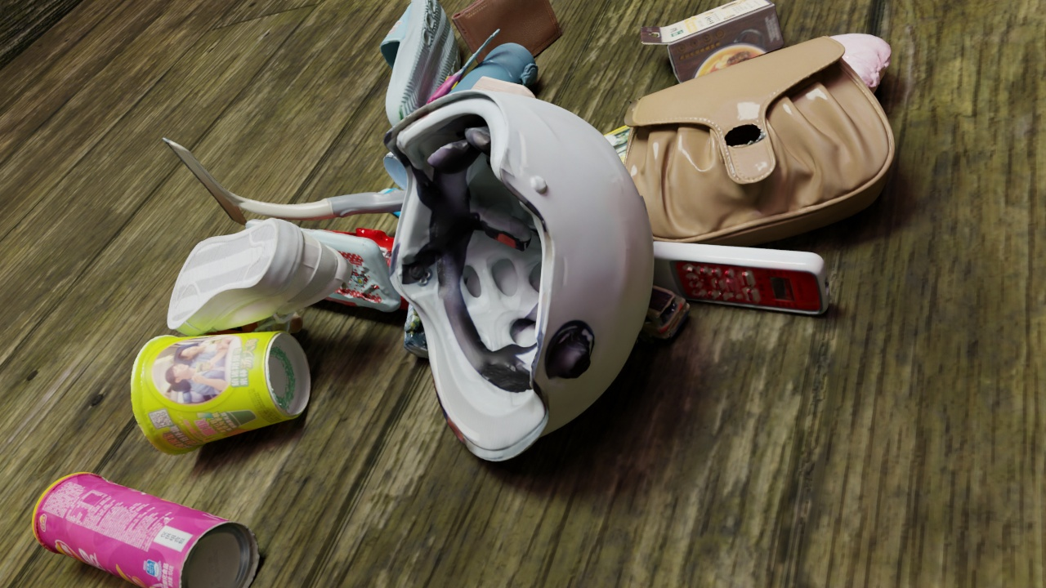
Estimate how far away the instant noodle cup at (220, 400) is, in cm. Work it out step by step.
Edges: (130, 396), (310, 389)
Actual size across the view: about 16.4 cm
Apparent size = sqrt((310 - 130)^2 + (396 - 389)^2) = 180 px
Focal length: about 750 px
Distance = focal length * actual size / apparent size = 750 * 16.4 / 180 = 68.3 cm
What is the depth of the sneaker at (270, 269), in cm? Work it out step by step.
Edges: (167, 315), (351, 267)
Actual size across the view: about 17.9 cm
Apparent size = sqrt((351 - 167)^2 + (315 - 267)^2) = 190 px
Distance = focal length * actual size / apparent size = 750 * 17.9 / 190 = 70.7 cm
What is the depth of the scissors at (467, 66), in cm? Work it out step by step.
Edges: (500, 28), (430, 103)
Actual size across the view: about 11.9 cm
Apparent size = sqrt((500 - 430)^2 + (103 - 28)^2) = 103 px
Distance = focal length * actual size / apparent size = 750 * 11.9 / 103 = 86.7 cm
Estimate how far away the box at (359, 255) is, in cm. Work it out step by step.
Edges: (302, 229), (399, 309)
Actual size across the view: about 12.7 cm
Apparent size = sqrt((399 - 302)^2 + (309 - 229)^2) = 126 px
Distance = focal length * actual size / apparent size = 750 * 12.7 / 126 = 75.6 cm
